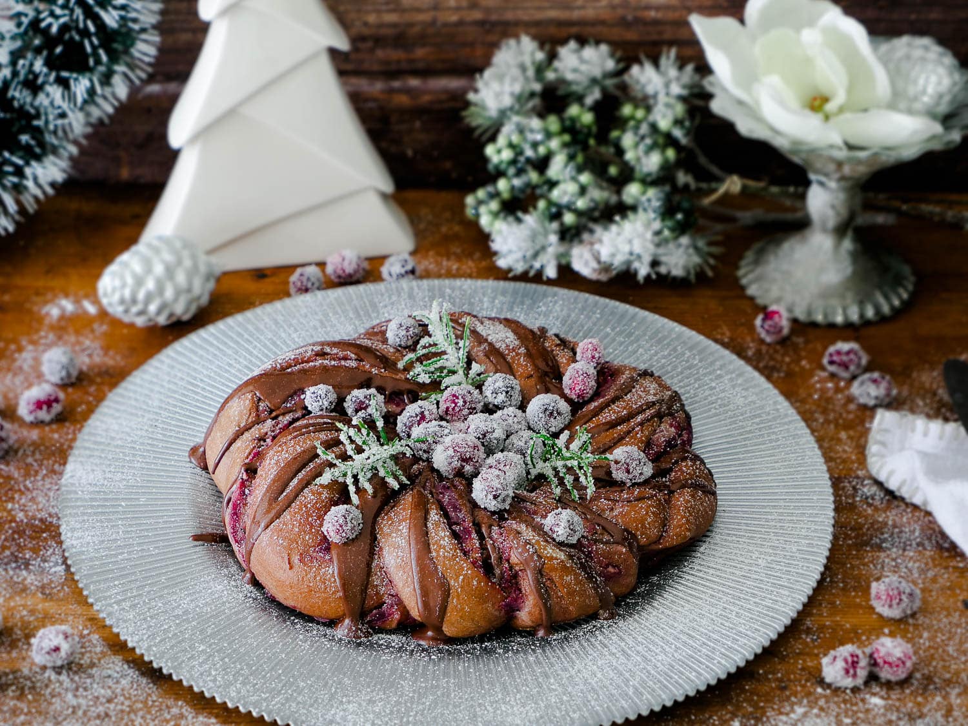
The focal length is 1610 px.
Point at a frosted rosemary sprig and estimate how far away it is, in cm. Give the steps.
Position in the image: (365, 457)
Opposite edges: (315, 480), (419, 439)
Apparent span = sqrt((419 - 315)^2 + (480 - 439)^2) = 112 px
Physical span ≈ 4.5 cm
Depth = focal length * physical span / apparent span = 1610 * 4.5 / 112 = 64.7 cm
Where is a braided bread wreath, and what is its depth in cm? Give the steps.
Position in the image: (446, 482)
Opposite edges: (191, 455), (714, 482)
Apparent span = sqrt((714 - 191)^2 + (482 - 455)^2) = 524 px
Physical span ≈ 21.5 cm
Depth = focal length * physical span / apparent span = 1610 * 21.5 / 524 = 66.1 cm
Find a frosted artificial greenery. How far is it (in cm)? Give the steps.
Position in the image: (586, 162)
Opposite edges: (507, 40), (664, 276)
Apparent span = sqrt((664 - 507)^2 + (276 - 40)^2) = 283 px
Physical span ≈ 15.5 cm
Depth = focal length * physical span / apparent span = 1610 * 15.5 / 283 = 88.2 cm
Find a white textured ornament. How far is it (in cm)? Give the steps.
Position in the image: (158, 282)
Opposite edges: (98, 296), (216, 269)
Apparent span = sqrt((216 - 98)^2 + (296 - 269)^2) = 121 px
Physical span ≈ 6.3 cm
Depth = focal length * physical span / apparent span = 1610 * 6.3 / 121 = 83.8 cm
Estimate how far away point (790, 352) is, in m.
0.836
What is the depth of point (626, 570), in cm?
65.1
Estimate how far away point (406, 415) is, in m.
0.686
